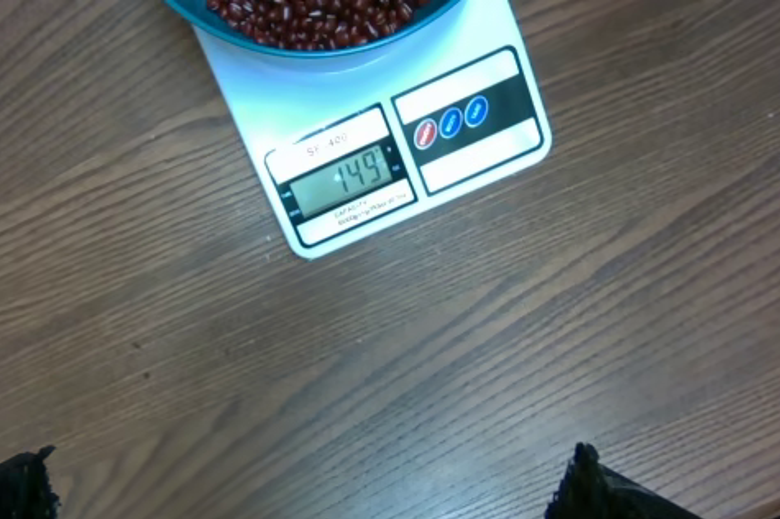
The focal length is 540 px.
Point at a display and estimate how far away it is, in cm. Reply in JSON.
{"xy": [357, 173], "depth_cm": 28.9}
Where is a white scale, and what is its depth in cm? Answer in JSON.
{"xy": [386, 128], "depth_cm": 28.2}
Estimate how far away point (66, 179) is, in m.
0.31
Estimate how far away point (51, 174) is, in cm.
31.0
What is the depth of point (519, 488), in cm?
32.5
